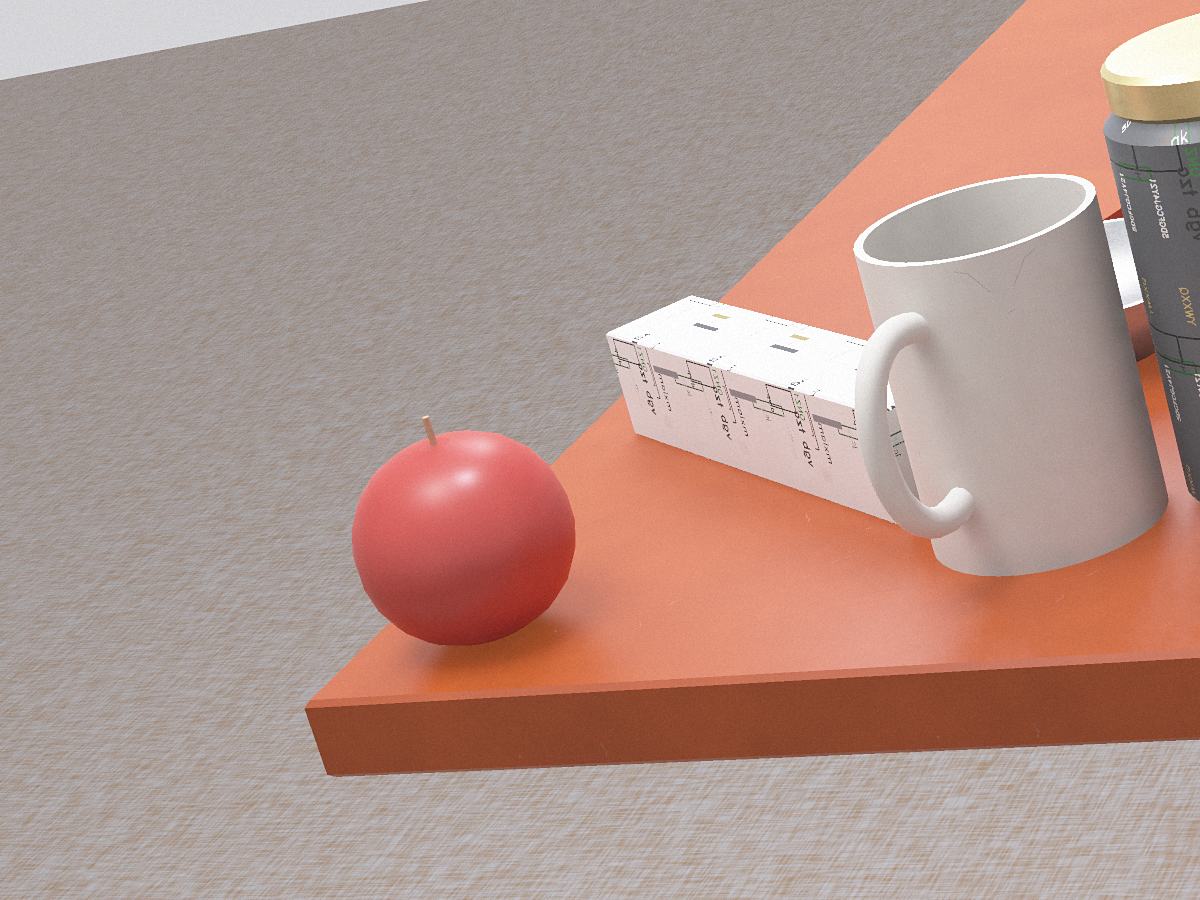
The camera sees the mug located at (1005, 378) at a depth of 97.3 centimetres.
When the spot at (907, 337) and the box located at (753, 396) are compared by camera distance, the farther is the box located at (753, 396).
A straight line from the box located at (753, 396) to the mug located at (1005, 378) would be 16.5 centimetres long.
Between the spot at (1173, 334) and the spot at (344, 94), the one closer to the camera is the spot at (1173, 334).
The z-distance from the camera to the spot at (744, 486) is 114.1 centimetres.
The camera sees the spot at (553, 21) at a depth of 591.1 centimetres.
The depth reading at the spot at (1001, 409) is 97.7 centimetres.
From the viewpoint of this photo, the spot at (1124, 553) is 99.1 centimetres away.
